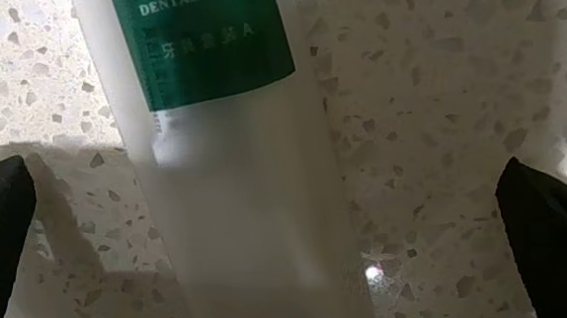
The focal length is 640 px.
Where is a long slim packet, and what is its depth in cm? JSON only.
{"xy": [224, 178], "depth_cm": 12.1}
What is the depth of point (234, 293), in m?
0.133
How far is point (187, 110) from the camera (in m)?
0.114
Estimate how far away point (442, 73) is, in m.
0.120
